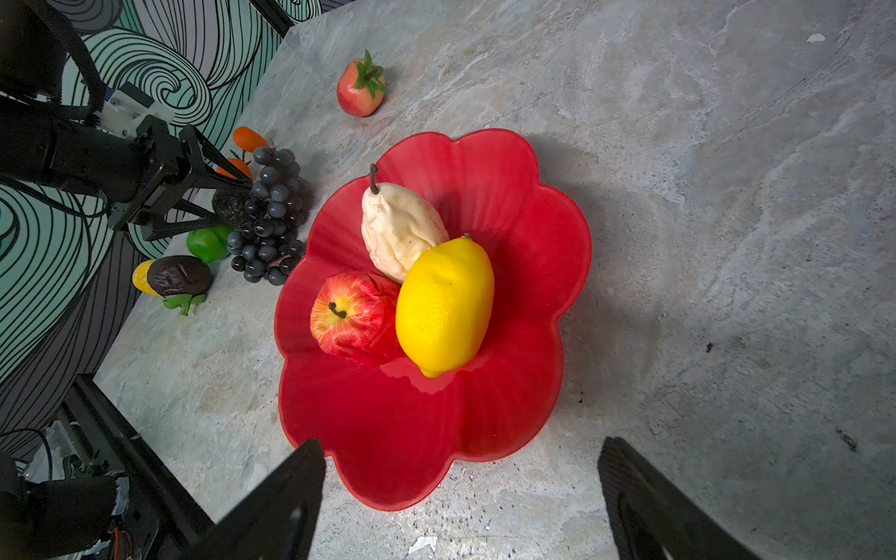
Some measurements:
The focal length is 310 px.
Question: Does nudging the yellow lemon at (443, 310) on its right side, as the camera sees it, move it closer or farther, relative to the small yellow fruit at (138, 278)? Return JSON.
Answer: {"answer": "closer"}

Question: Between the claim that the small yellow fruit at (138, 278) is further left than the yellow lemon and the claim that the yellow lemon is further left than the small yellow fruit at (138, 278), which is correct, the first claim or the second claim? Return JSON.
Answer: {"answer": "the first claim"}

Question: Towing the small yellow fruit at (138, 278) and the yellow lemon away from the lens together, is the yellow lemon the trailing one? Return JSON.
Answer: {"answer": "yes"}

